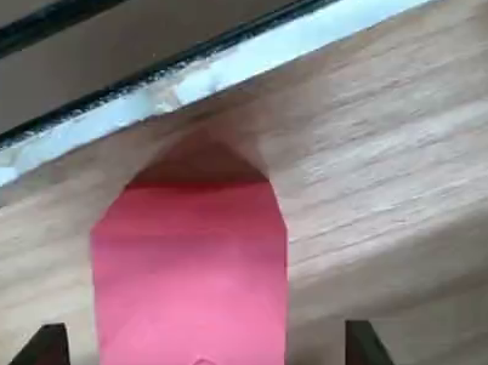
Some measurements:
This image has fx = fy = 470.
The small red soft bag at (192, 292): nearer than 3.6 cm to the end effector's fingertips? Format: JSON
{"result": true}
